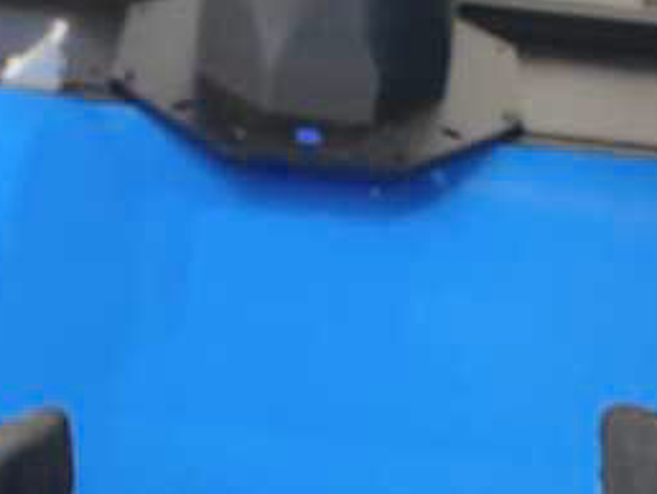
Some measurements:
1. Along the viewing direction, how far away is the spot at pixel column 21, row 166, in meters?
The depth is 0.745 meters.
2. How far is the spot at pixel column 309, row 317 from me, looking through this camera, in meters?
0.677 meters, roughly.
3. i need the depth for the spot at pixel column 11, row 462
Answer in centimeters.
Somewhere near 13.6 centimeters.
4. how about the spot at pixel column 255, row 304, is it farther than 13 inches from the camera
Yep.
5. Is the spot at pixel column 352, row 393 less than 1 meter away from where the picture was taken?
Yep.
